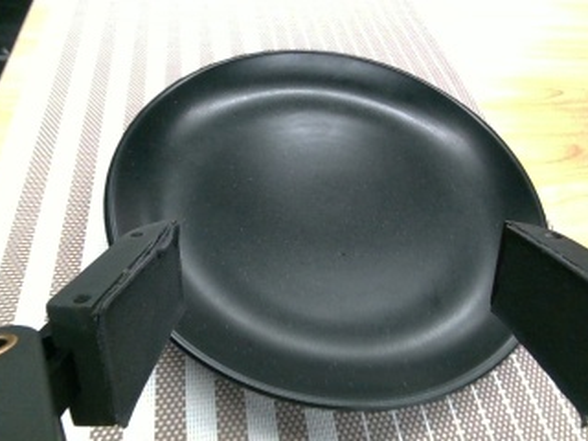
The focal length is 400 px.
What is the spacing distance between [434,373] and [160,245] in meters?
0.12

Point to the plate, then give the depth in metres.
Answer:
(327,210), 0.214 metres

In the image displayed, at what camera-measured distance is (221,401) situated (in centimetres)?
15.7

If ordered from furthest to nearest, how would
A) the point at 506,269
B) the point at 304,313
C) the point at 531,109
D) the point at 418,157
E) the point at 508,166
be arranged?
the point at 531,109
the point at 418,157
the point at 508,166
the point at 304,313
the point at 506,269

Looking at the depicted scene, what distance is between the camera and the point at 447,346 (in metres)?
0.16

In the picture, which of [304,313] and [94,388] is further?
[304,313]

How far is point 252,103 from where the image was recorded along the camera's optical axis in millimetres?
239

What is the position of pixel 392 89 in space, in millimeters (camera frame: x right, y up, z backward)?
(62, 82, -247)

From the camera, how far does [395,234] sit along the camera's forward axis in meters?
0.21

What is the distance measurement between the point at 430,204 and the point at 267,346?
11.9 cm

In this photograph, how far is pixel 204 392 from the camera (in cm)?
15.8

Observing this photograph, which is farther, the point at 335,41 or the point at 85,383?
the point at 335,41

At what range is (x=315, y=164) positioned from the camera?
230 millimetres

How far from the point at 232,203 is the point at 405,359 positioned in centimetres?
11.1

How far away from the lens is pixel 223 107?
0.23m

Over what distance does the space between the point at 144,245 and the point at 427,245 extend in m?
0.16

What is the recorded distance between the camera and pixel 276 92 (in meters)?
0.24

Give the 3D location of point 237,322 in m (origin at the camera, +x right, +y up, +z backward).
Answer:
(-0.023, -0.043, -0.169)
